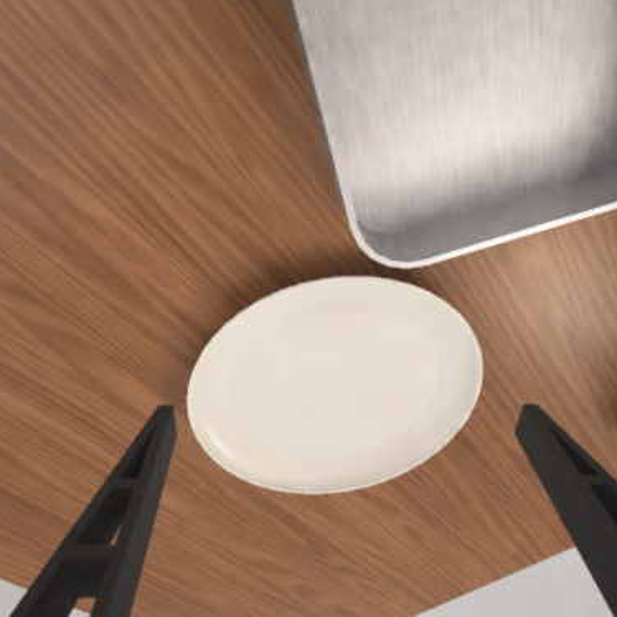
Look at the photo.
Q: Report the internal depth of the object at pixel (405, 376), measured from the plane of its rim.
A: 1 centimeter
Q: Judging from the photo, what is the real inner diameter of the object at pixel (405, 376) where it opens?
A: 17 centimeters
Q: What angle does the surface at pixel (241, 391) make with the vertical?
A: 90°
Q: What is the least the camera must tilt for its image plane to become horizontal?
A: 36°
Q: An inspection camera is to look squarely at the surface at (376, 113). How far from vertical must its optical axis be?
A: 0°
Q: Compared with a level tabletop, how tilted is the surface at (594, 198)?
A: 89°
